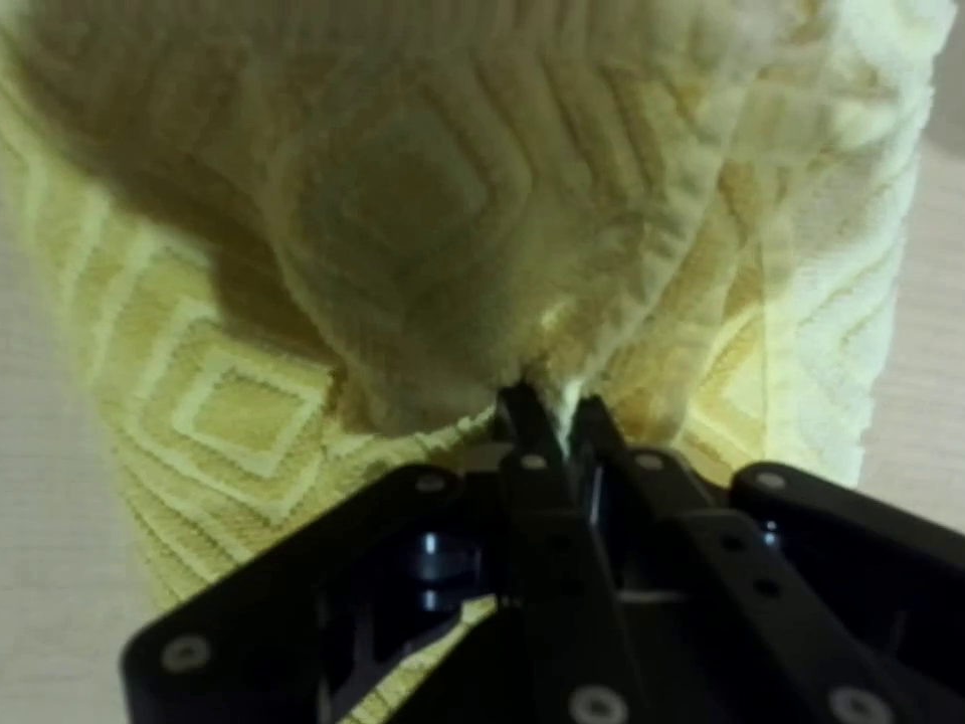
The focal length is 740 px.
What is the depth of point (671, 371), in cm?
15.4
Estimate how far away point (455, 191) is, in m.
0.155
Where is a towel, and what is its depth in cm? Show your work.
Position in the image: (245, 411)
Opposite edges: (58, 303), (895, 303)
Span in the image = 895 - 58 = 837 px
Physical span ≈ 18.5 cm
Depth = focal length × physical span / span in the image = 740 × 18.5 / 837 = 16.4 cm
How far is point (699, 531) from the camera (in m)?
0.100
